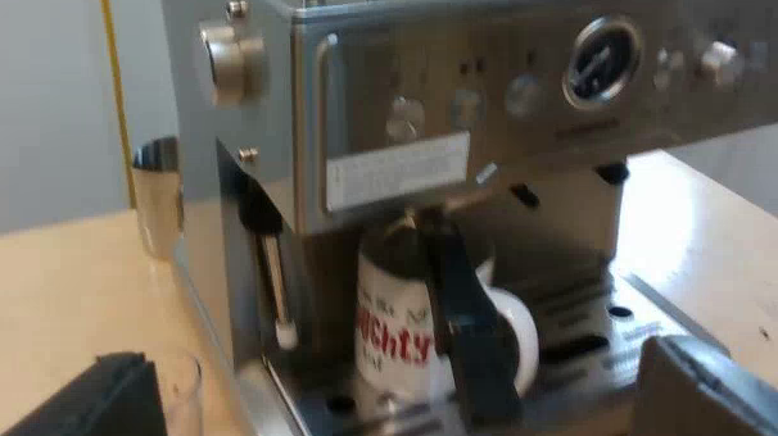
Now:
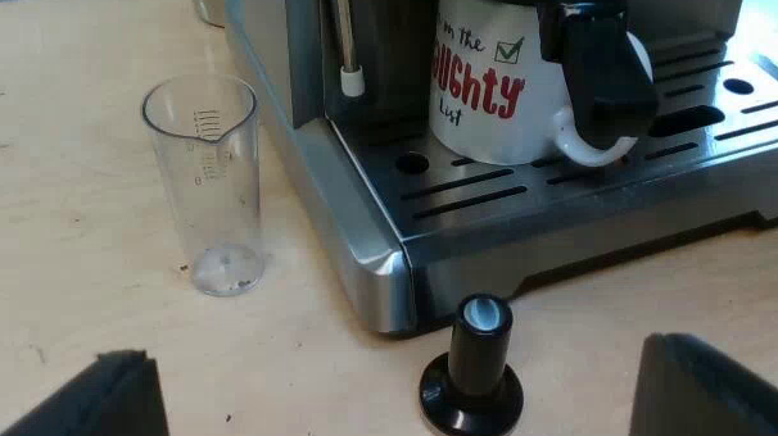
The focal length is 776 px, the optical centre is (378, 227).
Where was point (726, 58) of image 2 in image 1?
[608, 286]
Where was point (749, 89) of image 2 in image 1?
[628, 313]
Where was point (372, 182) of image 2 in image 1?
[306, 425]
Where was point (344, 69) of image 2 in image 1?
[278, 322]
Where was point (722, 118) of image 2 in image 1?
[606, 345]
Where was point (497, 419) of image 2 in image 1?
out of view
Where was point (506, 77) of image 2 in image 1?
[417, 336]
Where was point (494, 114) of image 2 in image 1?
[410, 363]
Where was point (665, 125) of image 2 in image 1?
[557, 352]
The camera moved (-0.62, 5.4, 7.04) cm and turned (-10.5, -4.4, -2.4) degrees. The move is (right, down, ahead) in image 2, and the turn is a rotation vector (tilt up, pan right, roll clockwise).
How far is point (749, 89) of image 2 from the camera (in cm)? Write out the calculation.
In image 1: (628, 313)
Lens distortion: small
Corrected for the turn = (628, 313) rotated by (10.5, 4.4, 2.4) degrees = (693, 183)
Shift in y = 183 - 89 = 94 px
Pixels from centre = 183 - 227 = -44 px
Depth = (focal length · move down - pixels from centre · move ahead) / shift = (776 · 5.4 - (-44) · 7.04) / 94 = (4190.4 - (-309.76)) / 94 = 4500.16 / 94 = 47.9 cm
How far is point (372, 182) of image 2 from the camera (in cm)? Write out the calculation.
In image 1: (306, 425)
Lens distortion: small
Corrected for the turn = (306, 425) rotated by (10.5, 4.4, 2.4) degrees = (362, 276)
Shift in y = 276 - 182 = 94 px
Pixels from centre = 276 - 227 = 49 px
Depth = (focal length · move down - pixels from centre · move ahead) / shift = (776 · 5.4 - 49 · 7.04) / 94 = (4190.4 - 344.96) / 94 = 3845.44 / 94 = 40.9 cm
